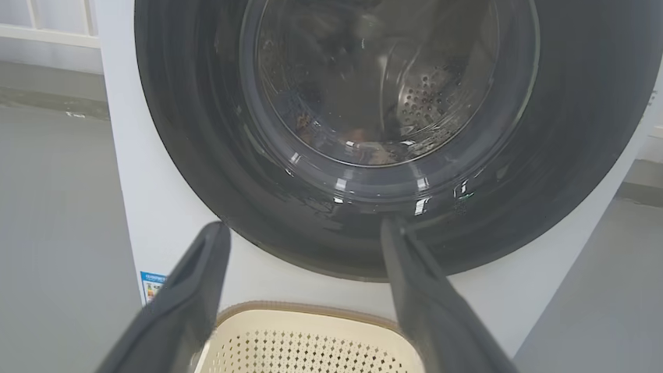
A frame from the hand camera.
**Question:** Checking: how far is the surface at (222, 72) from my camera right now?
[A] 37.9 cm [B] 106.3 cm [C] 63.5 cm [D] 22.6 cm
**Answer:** A

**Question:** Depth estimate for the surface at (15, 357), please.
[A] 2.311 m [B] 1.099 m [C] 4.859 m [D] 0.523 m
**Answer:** D

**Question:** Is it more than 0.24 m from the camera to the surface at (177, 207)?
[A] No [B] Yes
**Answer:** B

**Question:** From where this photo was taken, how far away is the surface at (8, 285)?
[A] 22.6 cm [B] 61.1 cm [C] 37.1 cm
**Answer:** B

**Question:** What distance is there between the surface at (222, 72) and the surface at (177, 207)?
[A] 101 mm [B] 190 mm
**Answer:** B

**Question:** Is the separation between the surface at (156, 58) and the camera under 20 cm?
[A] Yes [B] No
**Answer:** B

